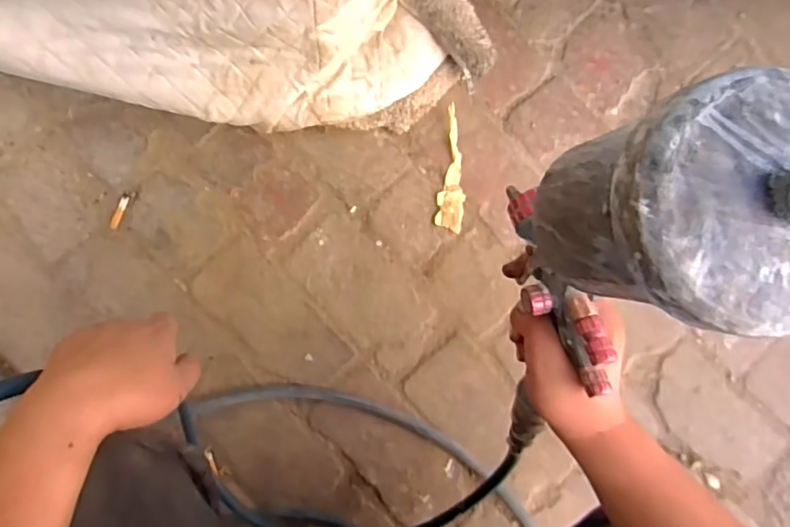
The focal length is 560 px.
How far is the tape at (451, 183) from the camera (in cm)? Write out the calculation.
Endpoints: (454, 104), (439, 228)
Actual size ≈ 17.5 cm
Apparent size = √((454 - 439)² + (228 - 104)²) = 125 px
Distance from the camera = focal length × actual size / apparent size = 560 × 17.5 / 125 = 78.4 cm
